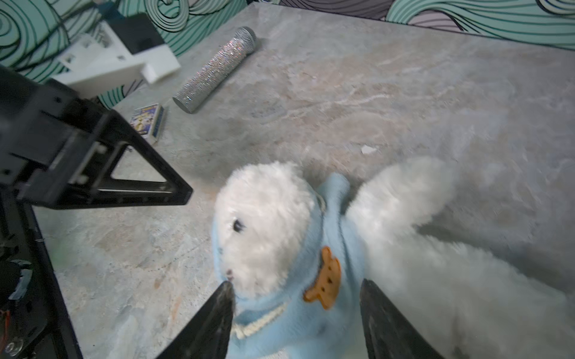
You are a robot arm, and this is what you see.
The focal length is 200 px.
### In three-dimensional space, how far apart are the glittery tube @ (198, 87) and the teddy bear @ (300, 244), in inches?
Approx. 15.0in.

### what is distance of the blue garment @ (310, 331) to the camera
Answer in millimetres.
Approx. 139mm.

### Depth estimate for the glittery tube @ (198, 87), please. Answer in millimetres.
Approx. 399mm.

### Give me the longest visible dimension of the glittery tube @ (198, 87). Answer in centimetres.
Approx. 22.3cm.

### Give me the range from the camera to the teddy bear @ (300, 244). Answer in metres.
Approx. 0.151m.

